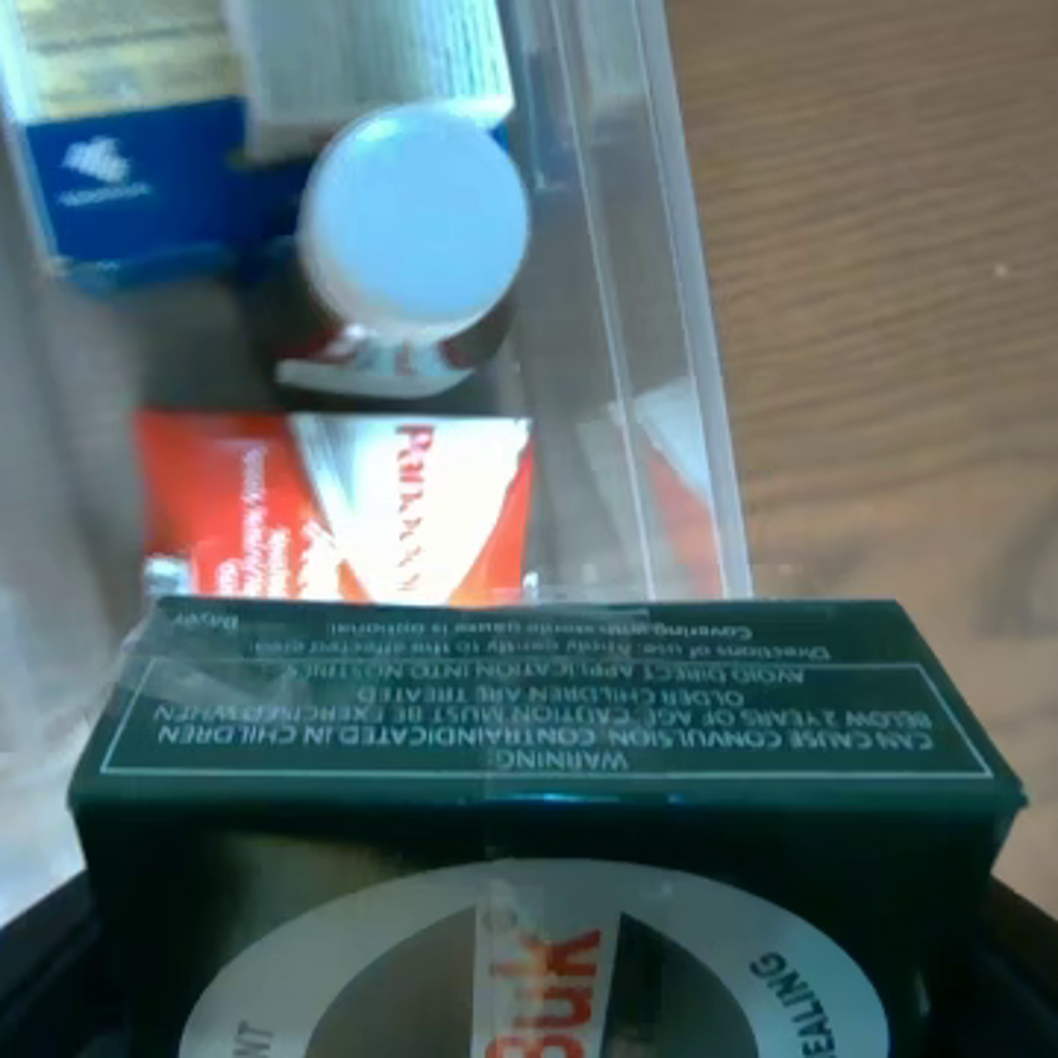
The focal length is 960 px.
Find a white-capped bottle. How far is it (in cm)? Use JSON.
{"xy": [412, 218], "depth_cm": 12.5}
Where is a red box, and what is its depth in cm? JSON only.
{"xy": [354, 501], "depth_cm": 20.0}
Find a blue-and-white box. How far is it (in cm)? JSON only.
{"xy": [119, 121], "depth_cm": 18.8}
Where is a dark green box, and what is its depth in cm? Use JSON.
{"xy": [542, 739], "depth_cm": 6.4}
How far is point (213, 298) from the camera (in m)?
0.229
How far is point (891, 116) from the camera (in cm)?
26.3
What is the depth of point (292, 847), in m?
0.061
